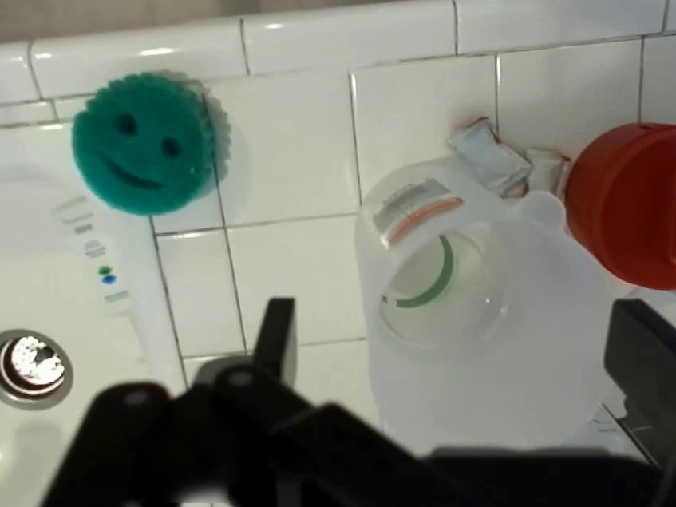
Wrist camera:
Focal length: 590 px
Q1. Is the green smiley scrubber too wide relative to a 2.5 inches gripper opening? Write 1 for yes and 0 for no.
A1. 1

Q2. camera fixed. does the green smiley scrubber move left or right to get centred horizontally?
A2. right

